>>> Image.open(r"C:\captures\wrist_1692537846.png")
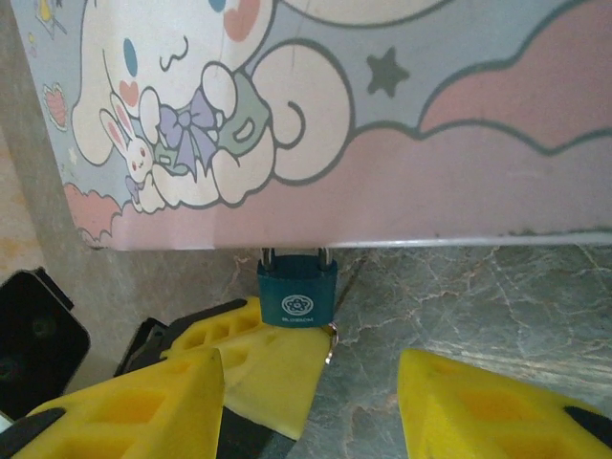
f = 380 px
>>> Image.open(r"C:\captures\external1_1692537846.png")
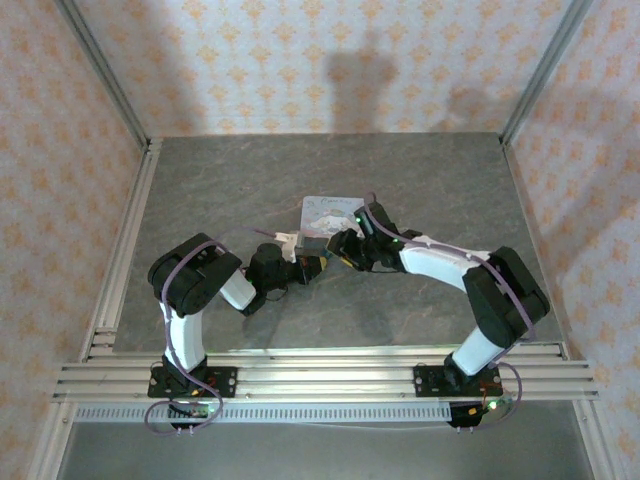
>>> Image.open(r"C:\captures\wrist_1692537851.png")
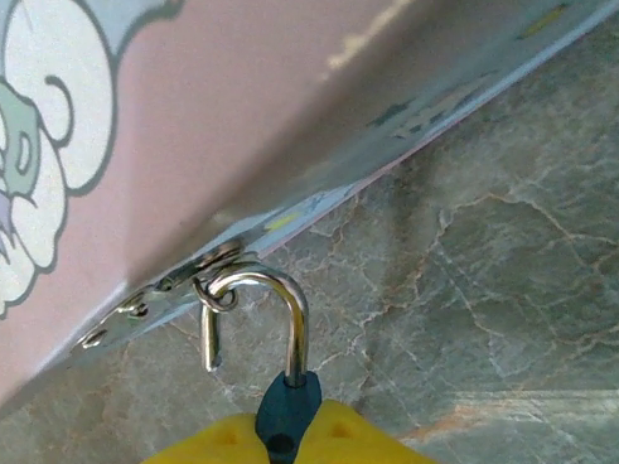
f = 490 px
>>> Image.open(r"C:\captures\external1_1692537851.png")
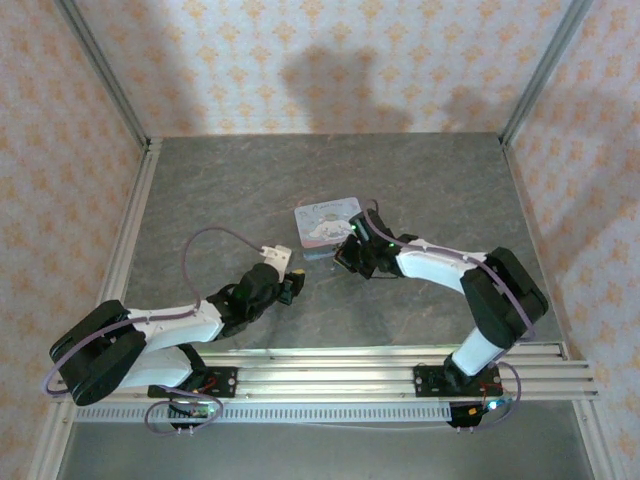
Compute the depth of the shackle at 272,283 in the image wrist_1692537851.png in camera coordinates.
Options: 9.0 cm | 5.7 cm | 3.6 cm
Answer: 9.0 cm
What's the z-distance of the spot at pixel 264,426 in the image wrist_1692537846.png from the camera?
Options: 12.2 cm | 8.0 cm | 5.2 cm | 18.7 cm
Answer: 12.2 cm
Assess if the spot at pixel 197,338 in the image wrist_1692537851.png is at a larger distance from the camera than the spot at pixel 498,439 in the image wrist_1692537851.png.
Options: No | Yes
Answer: Yes
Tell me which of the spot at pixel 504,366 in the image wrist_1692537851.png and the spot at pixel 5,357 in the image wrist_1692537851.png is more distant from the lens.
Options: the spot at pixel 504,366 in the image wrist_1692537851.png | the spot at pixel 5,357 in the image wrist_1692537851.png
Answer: the spot at pixel 504,366 in the image wrist_1692537851.png
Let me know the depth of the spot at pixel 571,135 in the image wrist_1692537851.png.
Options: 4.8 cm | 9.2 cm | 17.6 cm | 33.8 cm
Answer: 9.2 cm
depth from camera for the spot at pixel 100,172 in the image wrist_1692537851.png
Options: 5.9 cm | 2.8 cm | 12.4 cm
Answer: 5.9 cm
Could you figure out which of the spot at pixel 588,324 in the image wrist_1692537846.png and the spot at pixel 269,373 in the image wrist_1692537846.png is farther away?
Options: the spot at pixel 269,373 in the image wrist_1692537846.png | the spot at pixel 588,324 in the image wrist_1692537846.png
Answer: the spot at pixel 269,373 in the image wrist_1692537846.png
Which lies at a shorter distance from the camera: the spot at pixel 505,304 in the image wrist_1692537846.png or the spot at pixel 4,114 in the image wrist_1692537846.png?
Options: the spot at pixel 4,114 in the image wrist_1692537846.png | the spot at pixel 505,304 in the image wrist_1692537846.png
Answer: the spot at pixel 505,304 in the image wrist_1692537846.png
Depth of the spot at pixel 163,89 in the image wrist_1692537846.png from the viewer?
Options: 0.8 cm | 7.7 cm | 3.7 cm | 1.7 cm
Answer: 7.7 cm
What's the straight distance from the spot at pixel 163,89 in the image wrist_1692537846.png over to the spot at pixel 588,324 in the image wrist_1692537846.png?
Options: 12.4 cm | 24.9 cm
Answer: 12.4 cm
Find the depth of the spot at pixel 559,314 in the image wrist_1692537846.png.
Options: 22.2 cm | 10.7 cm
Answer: 10.7 cm
